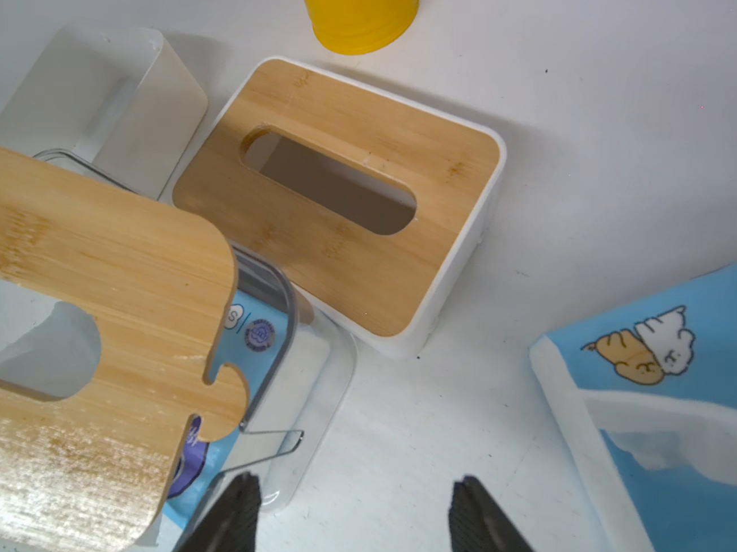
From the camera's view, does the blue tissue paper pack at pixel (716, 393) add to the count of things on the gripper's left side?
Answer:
No
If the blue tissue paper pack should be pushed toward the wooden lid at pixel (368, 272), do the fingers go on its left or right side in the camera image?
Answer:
Right
